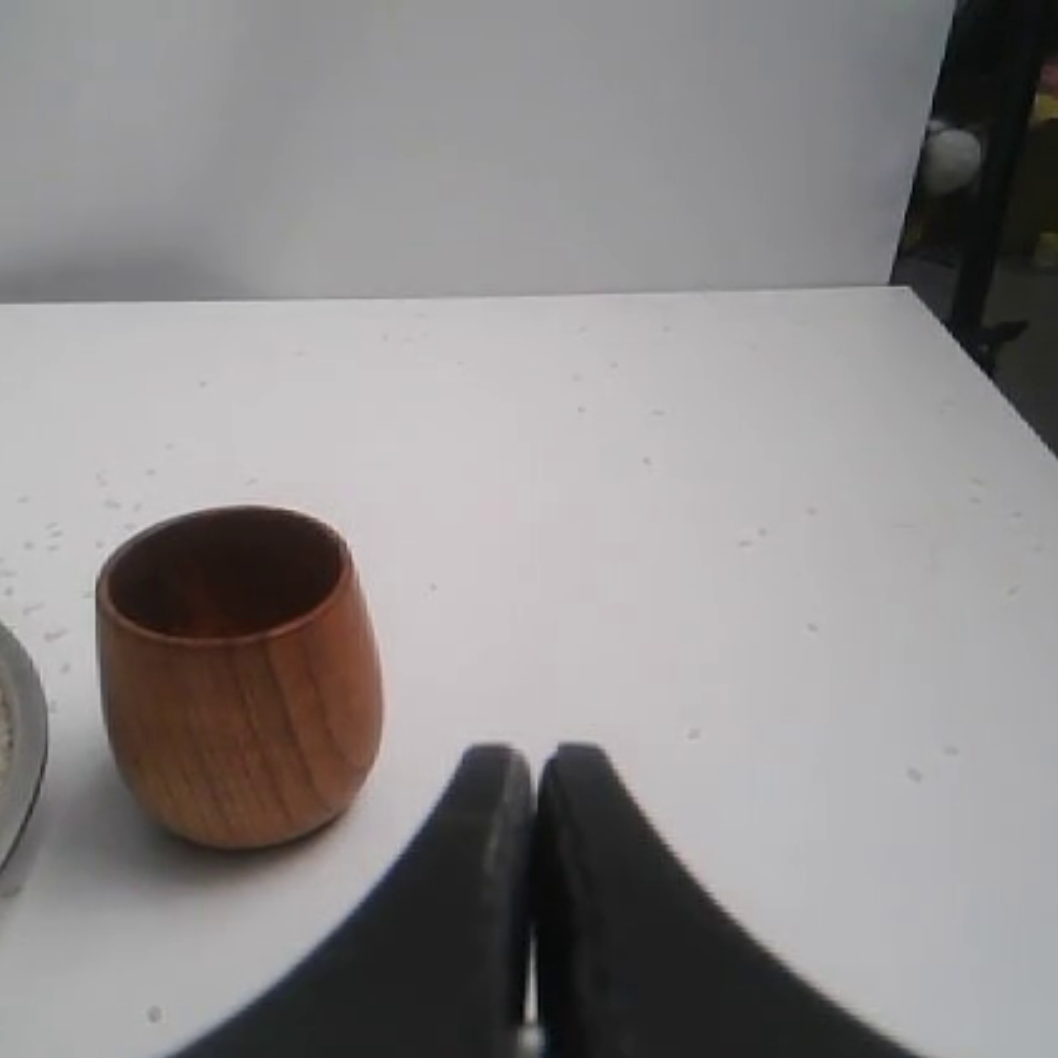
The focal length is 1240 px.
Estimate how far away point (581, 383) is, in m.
0.619
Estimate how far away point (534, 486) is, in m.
0.532
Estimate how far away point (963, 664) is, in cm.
43.2
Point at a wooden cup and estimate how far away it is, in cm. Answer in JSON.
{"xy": [242, 684], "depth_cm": 31.0}
